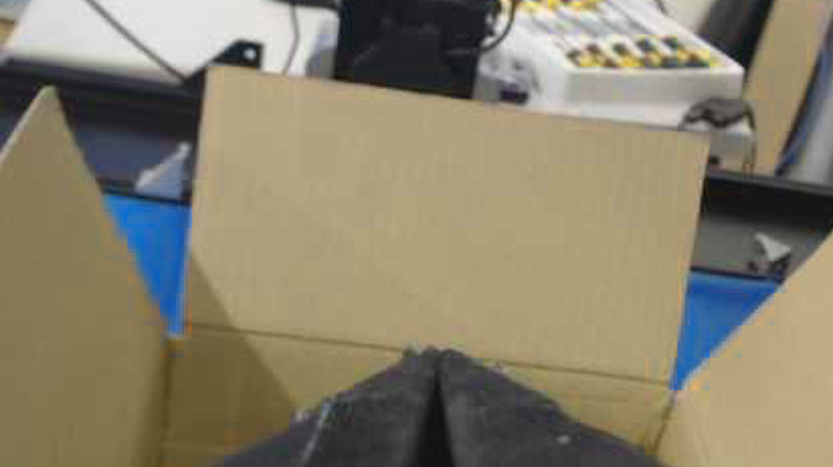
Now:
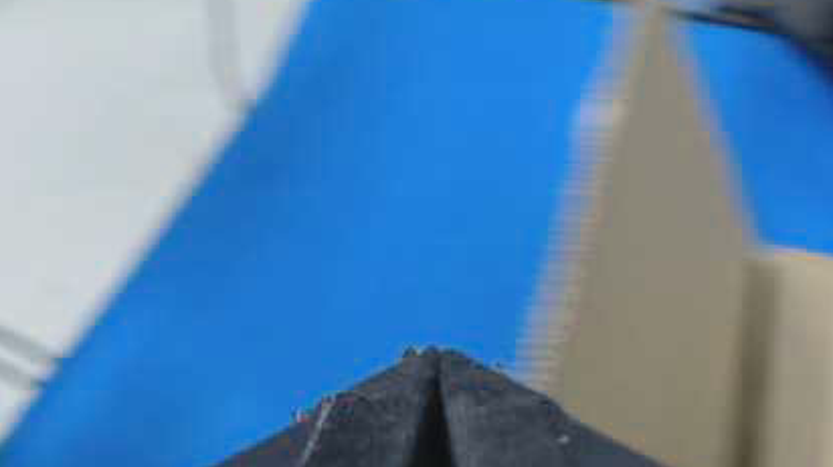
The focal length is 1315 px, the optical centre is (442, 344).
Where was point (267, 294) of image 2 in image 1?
out of view
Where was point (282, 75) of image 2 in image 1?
out of view
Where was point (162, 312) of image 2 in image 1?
out of view
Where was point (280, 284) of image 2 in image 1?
out of view
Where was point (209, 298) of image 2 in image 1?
out of view
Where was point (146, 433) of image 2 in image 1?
out of view
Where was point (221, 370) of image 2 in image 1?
out of view
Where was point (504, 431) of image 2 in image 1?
on the gripper
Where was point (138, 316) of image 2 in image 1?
out of view
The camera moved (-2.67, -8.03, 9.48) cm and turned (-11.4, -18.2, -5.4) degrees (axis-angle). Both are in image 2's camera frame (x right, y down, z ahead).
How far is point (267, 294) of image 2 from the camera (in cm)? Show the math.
Same point in image 1: out of view, so can't triangulate
Depth: about 53.6 cm
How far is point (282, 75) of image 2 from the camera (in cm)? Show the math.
Same point in image 1: out of view, so can't triangulate
Depth: about 65.2 cm
